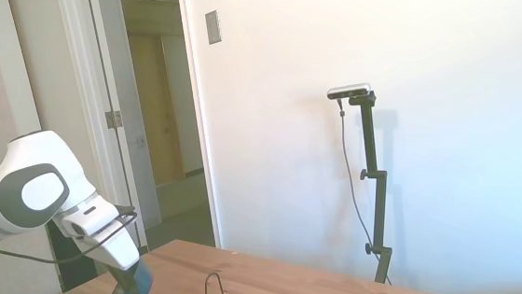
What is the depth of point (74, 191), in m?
0.603
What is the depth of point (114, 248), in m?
0.591
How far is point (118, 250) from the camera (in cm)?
59.5
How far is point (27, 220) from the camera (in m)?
0.520
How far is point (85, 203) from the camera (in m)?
0.613
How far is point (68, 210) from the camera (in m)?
0.609
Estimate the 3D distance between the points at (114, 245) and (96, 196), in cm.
10.2
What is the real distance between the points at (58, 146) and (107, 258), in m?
0.202
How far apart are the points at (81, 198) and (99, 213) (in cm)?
4.2
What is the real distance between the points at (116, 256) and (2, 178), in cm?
19.7
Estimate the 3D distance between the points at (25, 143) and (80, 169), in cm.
9.2
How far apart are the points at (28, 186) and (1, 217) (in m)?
0.055
